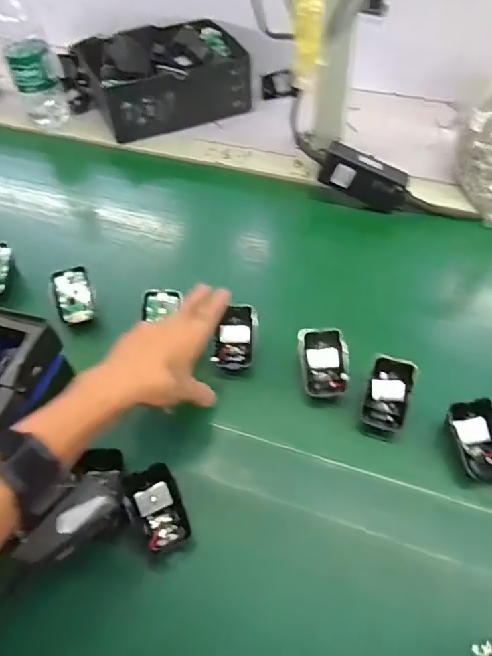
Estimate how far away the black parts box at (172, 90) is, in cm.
84.8
